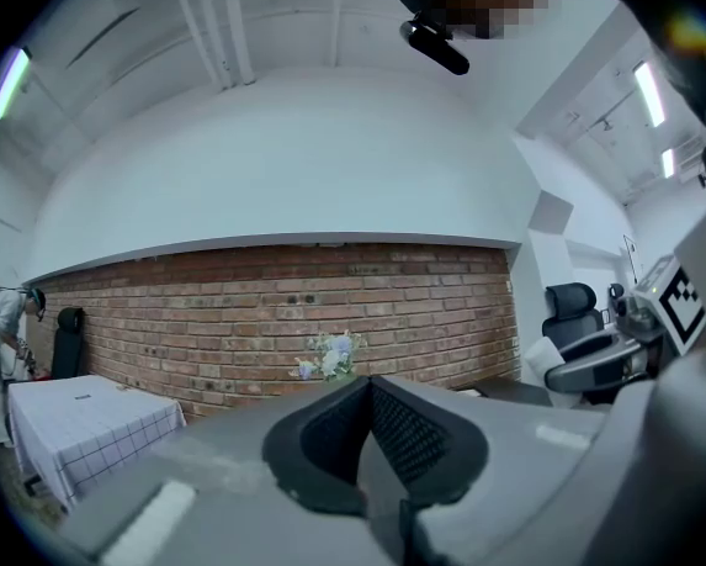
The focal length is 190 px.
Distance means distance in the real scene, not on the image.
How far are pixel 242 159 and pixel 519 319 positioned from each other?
158.5 centimetres

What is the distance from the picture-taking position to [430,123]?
0.846 m

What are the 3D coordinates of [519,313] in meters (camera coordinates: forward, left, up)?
(0.774, -0.880, -0.169)

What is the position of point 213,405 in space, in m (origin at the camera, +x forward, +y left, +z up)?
(0.590, 0.579, -0.505)

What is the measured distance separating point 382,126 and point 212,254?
3.443 feet

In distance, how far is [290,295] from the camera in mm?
718

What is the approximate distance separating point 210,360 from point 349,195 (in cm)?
87.6

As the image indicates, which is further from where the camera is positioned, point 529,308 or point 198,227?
point 529,308

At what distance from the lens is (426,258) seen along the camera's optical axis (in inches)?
31.75

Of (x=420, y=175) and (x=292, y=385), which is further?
(x=420, y=175)

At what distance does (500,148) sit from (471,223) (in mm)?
613

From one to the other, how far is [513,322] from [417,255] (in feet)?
2.134

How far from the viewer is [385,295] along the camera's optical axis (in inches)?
29.66

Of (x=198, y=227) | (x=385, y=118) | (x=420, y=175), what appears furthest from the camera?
(x=385, y=118)

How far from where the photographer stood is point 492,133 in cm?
77.8

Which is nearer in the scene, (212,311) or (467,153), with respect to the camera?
(212,311)

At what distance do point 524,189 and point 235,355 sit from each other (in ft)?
5.035

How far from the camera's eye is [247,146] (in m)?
0.702

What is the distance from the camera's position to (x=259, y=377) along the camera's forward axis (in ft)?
2.101

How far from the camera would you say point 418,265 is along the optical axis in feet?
2.607

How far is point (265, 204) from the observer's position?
64.7cm

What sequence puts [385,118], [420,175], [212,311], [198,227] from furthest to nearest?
[385,118] → [420,175] → [212,311] → [198,227]

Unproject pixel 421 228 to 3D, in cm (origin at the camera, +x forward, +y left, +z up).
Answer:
(68.3, -27.0, 21.3)
